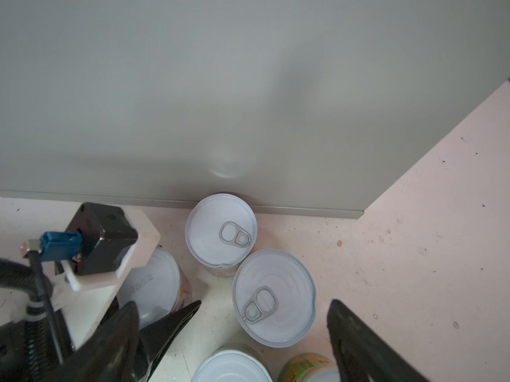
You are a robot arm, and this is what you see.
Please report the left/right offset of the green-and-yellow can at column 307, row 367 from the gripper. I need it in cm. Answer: right 6
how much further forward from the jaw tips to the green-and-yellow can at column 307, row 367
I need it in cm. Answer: 3
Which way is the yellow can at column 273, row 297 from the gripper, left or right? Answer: right
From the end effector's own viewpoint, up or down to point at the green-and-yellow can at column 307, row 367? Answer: down
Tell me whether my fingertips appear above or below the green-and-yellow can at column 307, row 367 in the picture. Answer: above
